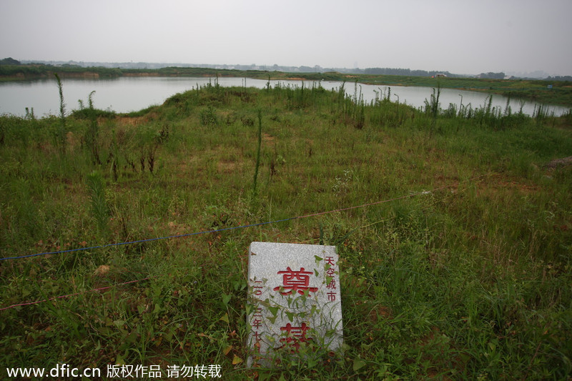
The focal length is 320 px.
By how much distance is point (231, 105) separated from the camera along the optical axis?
981 cm

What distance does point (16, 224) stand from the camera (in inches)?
104

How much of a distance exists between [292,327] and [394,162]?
3.70m

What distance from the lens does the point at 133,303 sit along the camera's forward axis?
196cm

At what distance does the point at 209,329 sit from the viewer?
185 cm

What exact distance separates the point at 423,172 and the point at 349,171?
50.9 inches

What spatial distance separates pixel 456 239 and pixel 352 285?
1254 mm

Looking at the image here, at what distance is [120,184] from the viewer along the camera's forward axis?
12.7 feet

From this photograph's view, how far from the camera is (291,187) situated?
3.91 metres

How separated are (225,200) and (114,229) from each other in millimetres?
989

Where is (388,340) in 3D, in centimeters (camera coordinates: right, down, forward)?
(58, 86, 184)

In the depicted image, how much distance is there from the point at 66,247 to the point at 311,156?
11.9ft

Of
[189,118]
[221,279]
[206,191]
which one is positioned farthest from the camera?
[189,118]

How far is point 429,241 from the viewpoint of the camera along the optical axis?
2.62m

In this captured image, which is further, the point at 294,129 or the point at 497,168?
the point at 294,129

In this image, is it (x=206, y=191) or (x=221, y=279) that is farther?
(x=206, y=191)

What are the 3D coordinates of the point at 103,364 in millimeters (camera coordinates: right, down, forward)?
(-942, 899, 1667)

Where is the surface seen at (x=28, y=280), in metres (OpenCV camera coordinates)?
(-1.67, 0.58, 2.10)

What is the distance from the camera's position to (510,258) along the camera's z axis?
2.64 m

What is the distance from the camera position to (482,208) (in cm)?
345

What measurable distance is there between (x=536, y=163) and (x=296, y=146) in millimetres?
3937

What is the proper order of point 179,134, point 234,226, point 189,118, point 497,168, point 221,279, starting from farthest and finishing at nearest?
point 189,118, point 179,134, point 497,168, point 234,226, point 221,279

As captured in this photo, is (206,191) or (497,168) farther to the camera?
(497,168)
